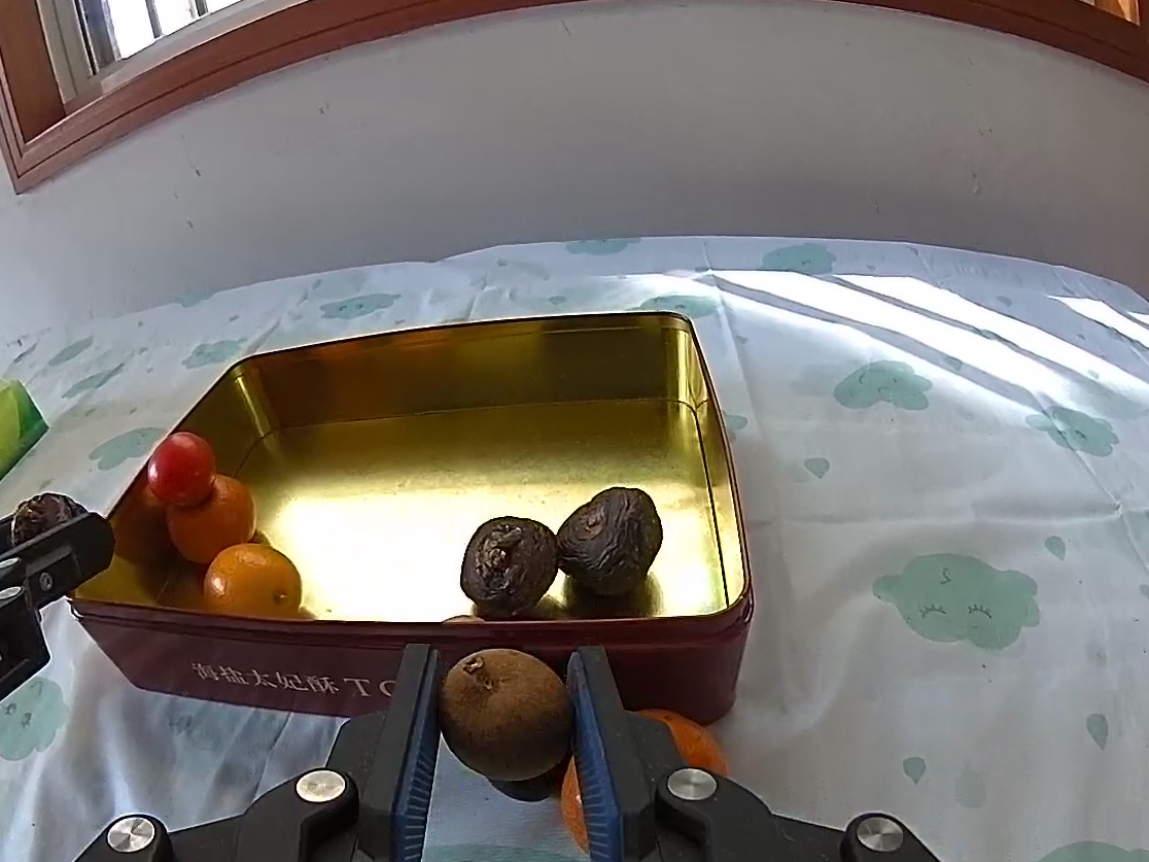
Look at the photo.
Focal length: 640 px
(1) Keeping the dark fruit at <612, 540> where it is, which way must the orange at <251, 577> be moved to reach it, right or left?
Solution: right
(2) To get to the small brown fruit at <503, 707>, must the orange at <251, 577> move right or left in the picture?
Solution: right
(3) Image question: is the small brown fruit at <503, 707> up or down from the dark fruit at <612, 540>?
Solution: down
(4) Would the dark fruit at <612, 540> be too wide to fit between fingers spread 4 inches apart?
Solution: nope
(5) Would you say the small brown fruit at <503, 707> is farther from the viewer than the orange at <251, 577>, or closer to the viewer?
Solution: closer
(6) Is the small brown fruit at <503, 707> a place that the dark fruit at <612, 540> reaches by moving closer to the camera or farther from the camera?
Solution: closer
